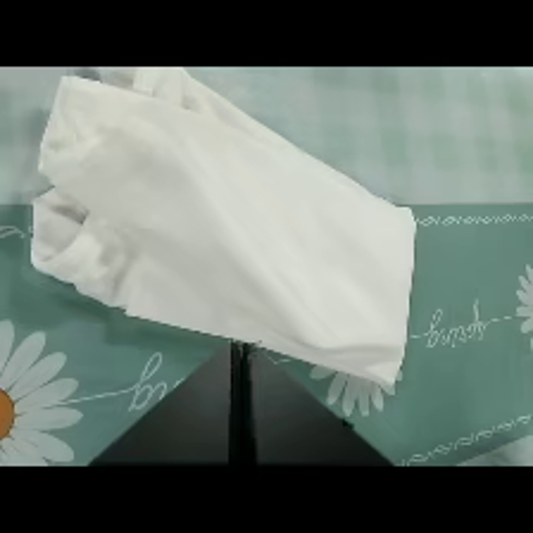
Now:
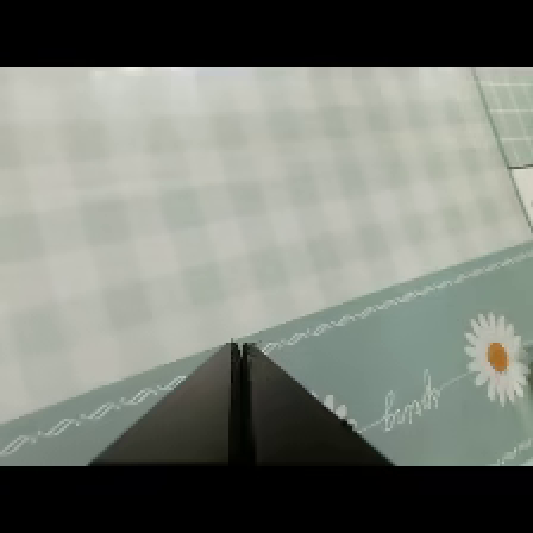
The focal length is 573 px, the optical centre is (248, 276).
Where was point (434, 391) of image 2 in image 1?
[480, 323]
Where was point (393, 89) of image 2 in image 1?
out of view
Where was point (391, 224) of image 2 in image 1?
[467, 142]
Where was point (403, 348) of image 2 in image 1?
[458, 270]
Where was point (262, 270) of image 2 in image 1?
[335, 144]
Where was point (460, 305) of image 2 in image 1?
[519, 246]
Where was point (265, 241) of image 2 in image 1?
[342, 115]
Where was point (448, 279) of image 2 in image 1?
[512, 216]
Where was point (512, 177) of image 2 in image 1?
out of view
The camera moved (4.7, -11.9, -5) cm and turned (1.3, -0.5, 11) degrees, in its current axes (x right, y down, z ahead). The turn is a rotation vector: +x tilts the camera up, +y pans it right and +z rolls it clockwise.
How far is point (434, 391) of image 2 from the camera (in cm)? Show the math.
Same point in image 1: (480, 323)
Lens distortion: small
Without the rotation = (480, 323) rotated by (-1.3, 0.5, -11) degrees = (492, 290)
Disparity in y = 290 - 391 = -101 px
Pixels from centre = 290 - 276 = 14 px
Depth = (focal length · move down - pixels from centre · move ahead) / disparity = (573 · (-11.9) - 14 · (-5)) / (-101) = (-6818.7 - (-70)) / (-101) = -6748.7 / (-101) = 66.8 cm
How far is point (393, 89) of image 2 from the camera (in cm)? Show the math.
Same point in image 1: out of view, so can't triangulate
Depth ≈ 76.7 cm
